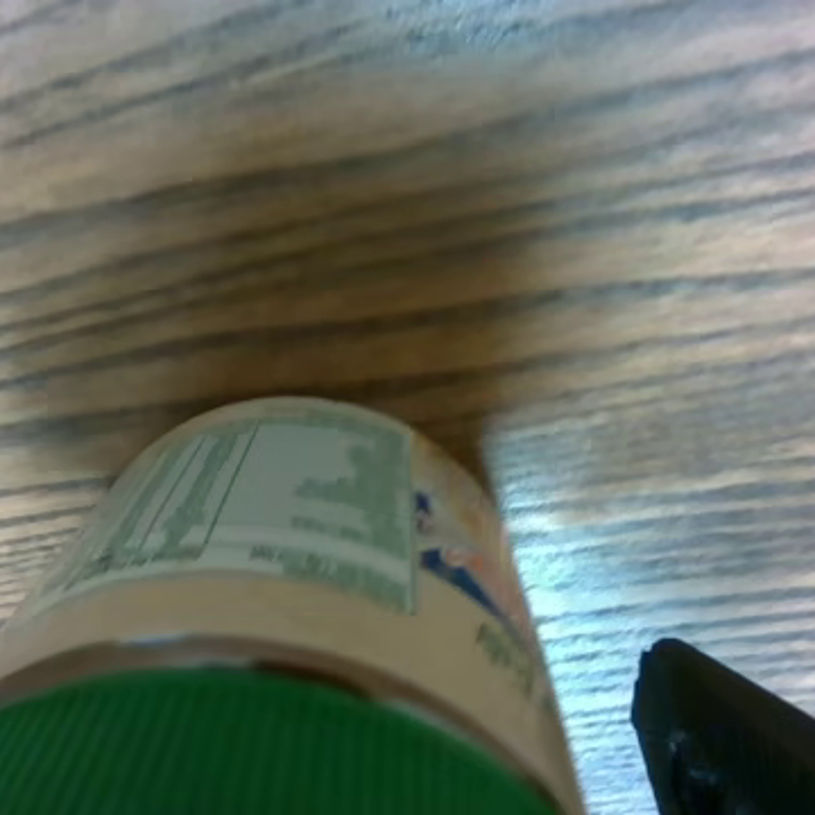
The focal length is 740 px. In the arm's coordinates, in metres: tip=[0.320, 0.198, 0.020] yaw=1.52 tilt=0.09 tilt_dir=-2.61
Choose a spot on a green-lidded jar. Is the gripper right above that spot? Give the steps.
Green-lidded jar: pixel (263, 655)
Where the gripper would land: (339, 558)
Offset right in the picture ≈ -0.003 m
Offset up in the picture ≈ 0.026 m, ignoring height (the point only appears below the landing spot because of the viewpoint)
Picture right, in the arm's axes = (cos(yaw), sin(yaw)) = (cos(1.52), sin(1.52)) = (0.051, 0.999)
Picture up, in the arm's axes = (-sin(yaw), cos(yaw)) = (-0.999, 0.051)
Move = offset right × picture right + offset up × picture up = -0.003 × (0.051, 0.999) + 0.026 × (-0.999, 0.051) = (-0.026, -0.002) m
Goal = tip + move = (0.320, 0.198) + (-0.026, -0.002) = (0.294, 0.196) m
Length of the move = √((-0.026)² + (-0.002)²) = 0.026 m
Lined up (within 0.02 m)? 0.026 ≥ 0.02, so no
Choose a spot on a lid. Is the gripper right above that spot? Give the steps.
Lid: pixel (213, 739)
Where the gripper would land: (339, 558)
Offset right in the picture ≈ -0.006 m
Offset up in the picture ≈ 0.024 m, ignoring height (the point only appears below the landing spot because of the viewpoint)
Picture right, in the arm's axes = (cos(yaw), sin(yaw)) = (cos(1.52), sin(1.52)) = (0.051, 0.999)
Picture up, in the arm's axes = (-sin(yaw), cos(yaw)) = (-0.999, 0.051)
Move = offset right × picture right + offset up × picture up = -0.006 × (0.051, 0.999) + 0.024 × (-0.999, 0.051) = (-0.024, -0.005) m
Goal = tip + move = (0.320, 0.198) + (-0.024, -0.005) = (0.296, 0.193) m
Length of the move = √((-0.024)² + (-0.005)²) = 0.025 m
Lined up (within 0.02 m)? 0.025 ≥ 0.02, so no
